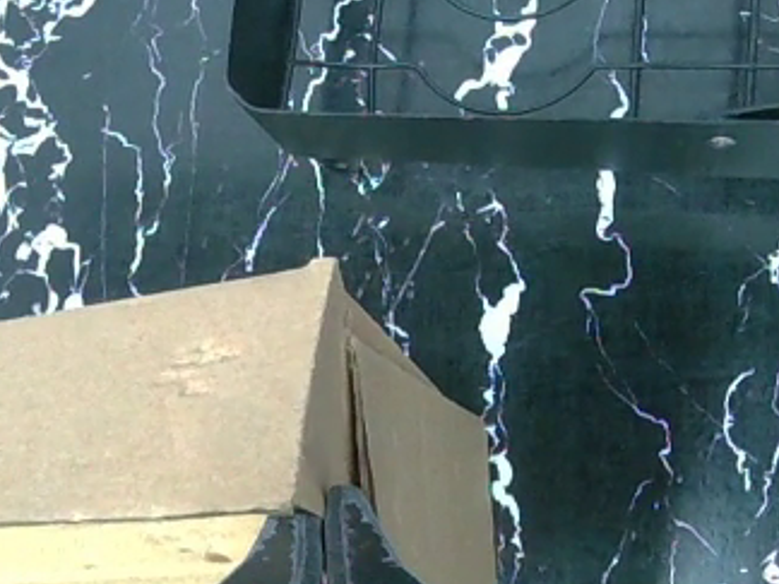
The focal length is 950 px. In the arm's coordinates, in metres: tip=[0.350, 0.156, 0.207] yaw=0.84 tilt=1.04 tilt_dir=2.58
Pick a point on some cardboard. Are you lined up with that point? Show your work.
Cardboard: pixel (27, 489)
Going straight down, the gripper lands at: (491, 516)
Gap right in the picture ≈ -0.053 m
Gap up in the picture ≈ 0.004 m
Picture right, in the arm's axes = (cos(yaw), sin(yaw)) = (cos(0.84), sin(0.84)) = (0.667, 0.745)
Picture up, in the arm's axes = (-sin(yaw), cos(yaw)) = (-0.745, 0.667)
Move = gap right × picture right + gap up × picture up = -0.053 × (0.667, 0.745) + 0.004 × (-0.745, 0.667) = (-0.038, -0.037) m
Target = tip + move = (0.350, 0.156) + (-0.038, -0.037) = (0.312, 0.119) m
Length of the move = √((-0.038)² + (-0.037)²) = 0.053 m
Lined up (within 0.02 m)? 0.053 ≥ 0.02, so no
